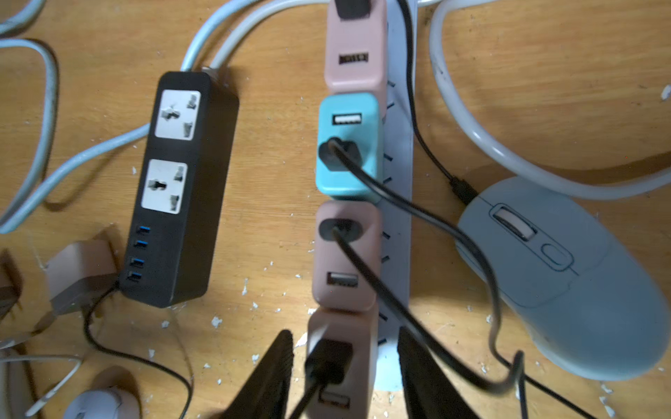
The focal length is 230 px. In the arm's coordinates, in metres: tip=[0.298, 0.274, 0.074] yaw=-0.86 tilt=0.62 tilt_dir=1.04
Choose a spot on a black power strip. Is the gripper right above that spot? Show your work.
Black power strip: pixel (164, 278)
Going straight down, the gripper lands at: (352, 343)
Error right in the picture ≈ -0.138 m
Error up in the picture ≈ 0.012 m
Picture right, in the arm's axes = (cos(yaw), sin(yaw)) = (cos(-0.86), sin(-0.86)) = (0.652, -0.758)
Picture up, in the arm's axes = (-sin(yaw), cos(yaw)) = (0.758, 0.652)
Move = error right * picture right + error up * picture up = -0.138 * (0.652, -0.758) + 0.012 * (0.758, 0.652) = (-0.081, 0.112) m
New position = tip + move = (0.298, 0.274) + (-0.081, 0.112) = (0.217, 0.386) m
Length of the move = sqrt((-0.081)^2 + 0.112^2) = 0.138 m
Lined up (within 0.02 m)? 0.138 >= 0.02, so no
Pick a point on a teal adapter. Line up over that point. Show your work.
Teal adapter: pixel (350, 121)
Going straight down, the gripper lands at: (352, 343)
Error right in the picture ≈ 0.002 m
Error up in the picture ≈ 0.083 m
Picture right, in the arm's axes = (cos(yaw), sin(yaw)) = (cos(-0.86), sin(-0.86)) = (0.652, -0.758)
Picture up, in the arm's axes = (-sin(yaw), cos(yaw)) = (0.758, 0.652)
Move = error right * picture right + error up * picture up = 0.002 * (0.652, -0.758) + 0.083 * (0.758, 0.652) = (0.064, 0.053) m
New position = tip + move = (0.298, 0.274) + (0.064, 0.053) = (0.362, 0.327) m
Length of the move = sqrt(0.064^2 + 0.053^2) = 0.083 m
Already lined up (within 0.02 m)? 0.083 >= 0.02, so no
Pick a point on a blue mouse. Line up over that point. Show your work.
Blue mouse: pixel (590, 306)
Going straight down, the gripper lands at: (352, 343)
Error right in the picture ≈ 0.102 m
Error up in the picture ≈ 0.013 m
Picture right, in the arm's axes = (cos(yaw), sin(yaw)) = (cos(-0.86), sin(-0.86)) = (0.652, -0.758)
Picture up, in the arm's axes = (-sin(yaw), cos(yaw)) = (0.758, 0.652)
Move = error right * picture right + error up * picture up = 0.102 * (0.652, -0.758) + 0.013 * (0.758, 0.652) = (0.076, -0.069) m
New position = tip + move = (0.298, 0.274) + (0.076, -0.069) = (0.374, 0.205) m
Length of the move = sqrt(0.076^2 + (-0.069)^2) = 0.103 m
Already lined up (within 0.02 m)? 0.103 >= 0.02, so no
